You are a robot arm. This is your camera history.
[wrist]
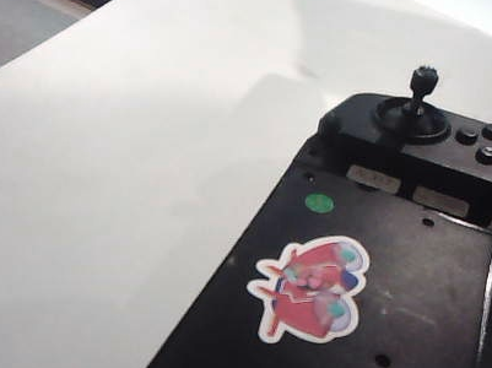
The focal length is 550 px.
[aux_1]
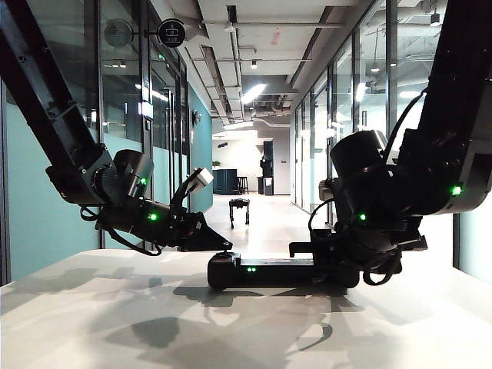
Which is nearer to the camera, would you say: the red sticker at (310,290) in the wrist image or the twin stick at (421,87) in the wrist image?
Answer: The red sticker
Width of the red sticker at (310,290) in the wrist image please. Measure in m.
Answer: About 0.034 meters
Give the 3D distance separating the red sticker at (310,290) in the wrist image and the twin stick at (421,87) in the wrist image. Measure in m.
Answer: About 0.097 meters
